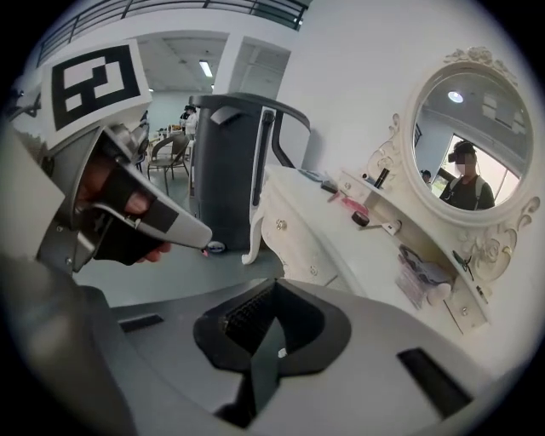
Query: Which has the larger distance to the camera, point (223, 263) or point (201, 204)? Answer in a sentence.
Result: That would be point (223, 263).
Query: Which has the larger distance to the camera, point (177, 146) or point (195, 243)? Answer in a sentence.
Result: That would be point (177, 146).
Query: Which has the larger distance to the camera, point (306, 215) or point (173, 138)? Answer in a sentence.
Result: That would be point (173, 138).
Query: Give me the direct distance from point (201, 204) to point (306, 215). (in m) Tell me briefly.
Result: Straight line: 0.671 m.
Query: How far is point (261, 251) from where the picture was taken? (in m) Answer in a sentence.
Result: I'd estimate 1.088 m.
Query: What's the spatial distance between point (261, 251) and point (177, 146)? (in m) Tell me briefly.
Result: Estimated: 1.666 m.
